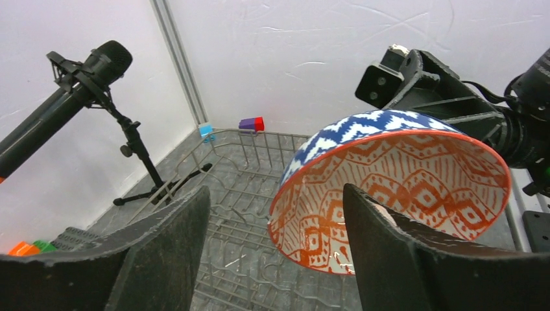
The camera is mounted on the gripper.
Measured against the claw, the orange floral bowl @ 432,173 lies right.
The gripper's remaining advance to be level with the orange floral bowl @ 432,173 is 0.6 in.
